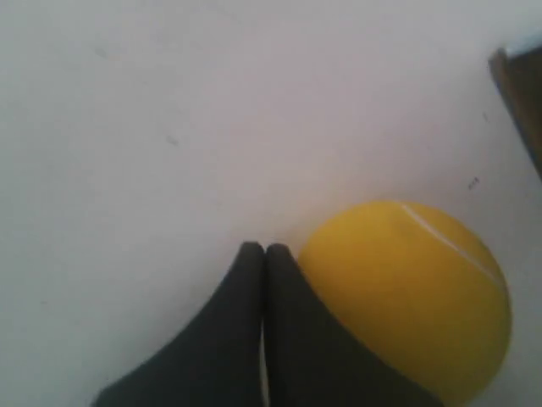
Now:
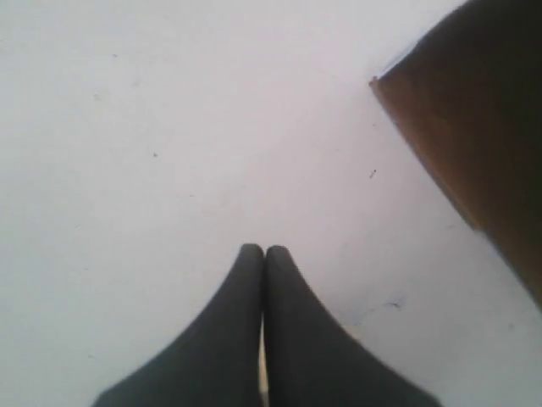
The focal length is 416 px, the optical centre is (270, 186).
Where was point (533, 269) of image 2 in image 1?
out of view
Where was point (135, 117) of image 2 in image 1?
[136, 71]
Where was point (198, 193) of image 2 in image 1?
[225, 192]
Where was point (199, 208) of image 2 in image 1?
[225, 213]
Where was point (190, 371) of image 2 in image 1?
on the gripper
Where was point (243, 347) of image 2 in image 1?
on the gripper
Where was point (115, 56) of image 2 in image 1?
out of view
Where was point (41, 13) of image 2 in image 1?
out of view
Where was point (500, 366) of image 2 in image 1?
out of view
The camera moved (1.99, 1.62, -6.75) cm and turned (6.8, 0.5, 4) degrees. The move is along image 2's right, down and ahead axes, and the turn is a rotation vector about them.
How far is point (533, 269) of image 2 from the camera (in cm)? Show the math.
Same point in image 1: out of view, so can't triangulate
Depth by eye ≈ 24.1 cm
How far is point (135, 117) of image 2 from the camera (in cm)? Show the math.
Same point in image 1: (136, 71)
Lens distortion: small
With the camera's turn undone = (136, 71) rotated by (-6.8, -0.5, -4) degrees = (129, 132)
Parallax in y = 132 - 117 = 15 px
Pixels from centre = 132 - 186 = -54 px
Depth = (focal length * move down - pixels from centre * move ahead) / parallax = (416 * 1.62 - (-54) * (-6.75)) / 15 = (673.92 - 364.5) / 15 = 309.42 / 15 = 20.6 cm
